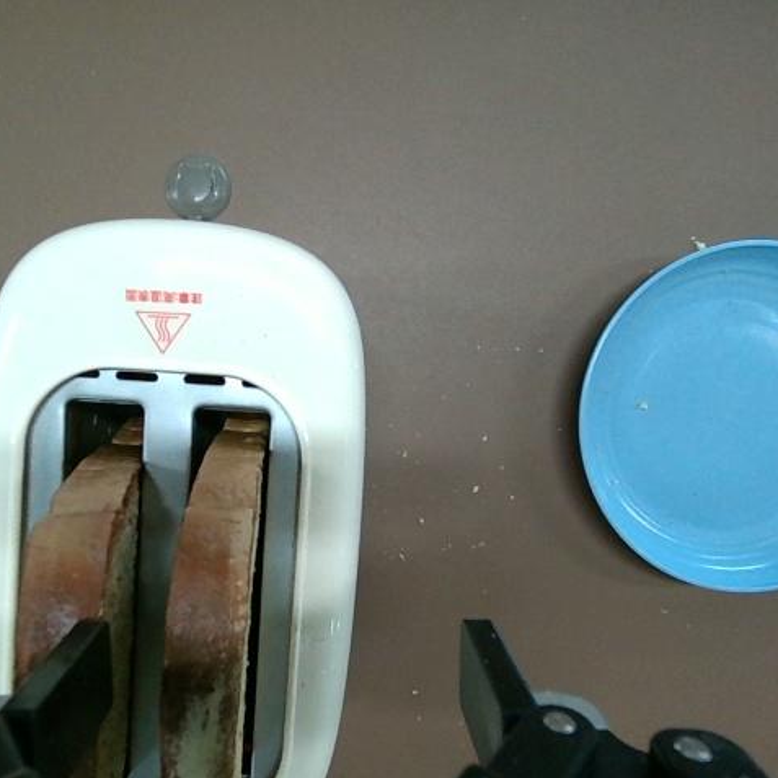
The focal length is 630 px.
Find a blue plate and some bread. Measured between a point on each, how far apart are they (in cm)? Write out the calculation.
Blue plate: pixel (710, 416), depth ≈ 37.0 cm
Bread: pixel (211, 594), depth ≈ 14.5 cm
Offset in the image plane ≈ 25.5 cm
Depth offset = 37.0 - 14.5 = 22.5 cm
Total distance = √(offset in the image plane² + depth offset²) = √(25.5² + 22.5²) = 34.0 cm
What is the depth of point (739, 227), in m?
0.371
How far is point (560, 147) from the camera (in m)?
0.364
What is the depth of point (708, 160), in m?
0.368
